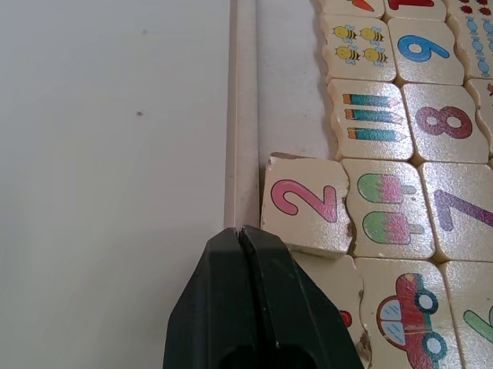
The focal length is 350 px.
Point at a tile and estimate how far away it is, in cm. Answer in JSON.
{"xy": [404, 310], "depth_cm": 10.2}
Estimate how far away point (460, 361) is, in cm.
9.7
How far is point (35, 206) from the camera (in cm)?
11.5
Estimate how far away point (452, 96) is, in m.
0.135
